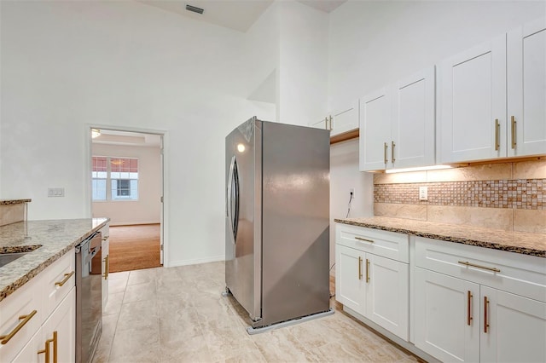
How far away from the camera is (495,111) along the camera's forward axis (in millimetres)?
1587

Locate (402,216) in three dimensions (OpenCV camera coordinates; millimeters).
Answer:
(1260, 345, 2510)

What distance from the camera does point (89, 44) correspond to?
350 cm

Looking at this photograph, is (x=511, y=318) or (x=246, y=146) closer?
(x=511, y=318)

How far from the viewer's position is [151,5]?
3.82 meters

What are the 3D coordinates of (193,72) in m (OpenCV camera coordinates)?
(-1.27, -1.73, 4.11)

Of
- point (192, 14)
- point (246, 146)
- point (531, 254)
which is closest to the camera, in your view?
point (531, 254)

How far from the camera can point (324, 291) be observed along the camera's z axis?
2453 mm

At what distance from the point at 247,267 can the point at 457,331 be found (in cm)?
152

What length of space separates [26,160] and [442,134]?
450 centimetres

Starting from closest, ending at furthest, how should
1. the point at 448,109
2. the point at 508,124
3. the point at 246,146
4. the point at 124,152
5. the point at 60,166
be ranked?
1. the point at 508,124
2. the point at 448,109
3. the point at 246,146
4. the point at 60,166
5. the point at 124,152

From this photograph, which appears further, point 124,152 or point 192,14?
point 124,152

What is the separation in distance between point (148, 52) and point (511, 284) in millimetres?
4658

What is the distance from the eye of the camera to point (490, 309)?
4.53ft

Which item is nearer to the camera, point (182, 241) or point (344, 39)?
point (344, 39)

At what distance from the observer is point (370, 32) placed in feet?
9.80

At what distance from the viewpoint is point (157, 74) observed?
3.87 metres

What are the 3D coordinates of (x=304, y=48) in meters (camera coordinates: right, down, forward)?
(0.42, -1.80, 3.49)

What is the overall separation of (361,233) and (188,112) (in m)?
3.21

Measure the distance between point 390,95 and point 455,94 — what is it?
53 cm

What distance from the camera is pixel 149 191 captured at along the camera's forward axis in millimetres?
8680

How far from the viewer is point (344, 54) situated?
11.0ft

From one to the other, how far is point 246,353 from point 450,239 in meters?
1.58
